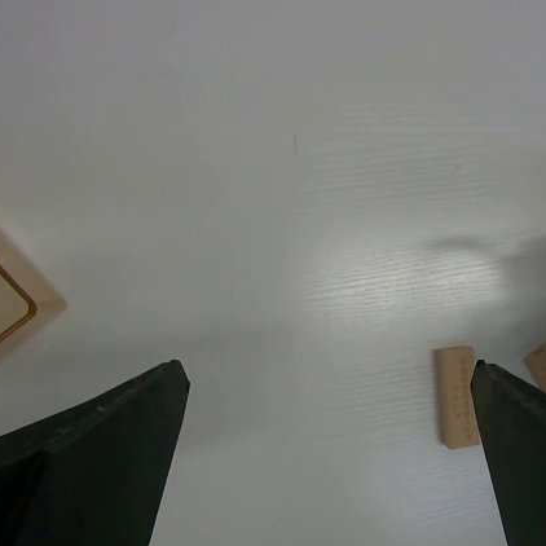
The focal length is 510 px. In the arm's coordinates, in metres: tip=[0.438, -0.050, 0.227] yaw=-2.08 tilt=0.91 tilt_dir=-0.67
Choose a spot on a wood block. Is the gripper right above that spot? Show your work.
Wood block: at (454, 361)
Spot straight below the gripper: (278, 345)
Gap right in the image ≈ 0.129 m
Gap up in the image ≈ -0.015 m
Image right, in the arm's axes = (cos(yaw), sin(yaw)) = (cos(-2.08), sin(-2.08)) = (-0.487, -0.873)
Image up, in the arm's axes = (-sin(yaw), cos(yaw)) = (0.873, -0.487)
Move = gap right × image right + gap up × image up = 0.129 × (-0.487, -0.873) + (-0.015) × (0.873, -0.487) = (-0.076, -0.105) m
Goal = tip + move = (0.438, -0.050) + (-0.076, -0.105) = (0.362, -0.155) m
Distance to move = √((-0.076)² + (-0.105)²) = 0.130 m
Lined up (within 0.02 m)? 0.130 ≥ 0.02, so no
